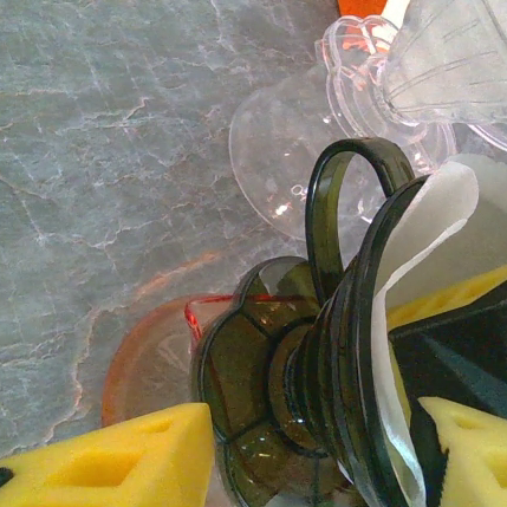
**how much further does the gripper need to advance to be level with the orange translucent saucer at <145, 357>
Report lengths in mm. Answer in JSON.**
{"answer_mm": 108}

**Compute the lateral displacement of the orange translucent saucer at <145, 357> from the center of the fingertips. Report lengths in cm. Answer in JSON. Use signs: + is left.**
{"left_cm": 7.9}

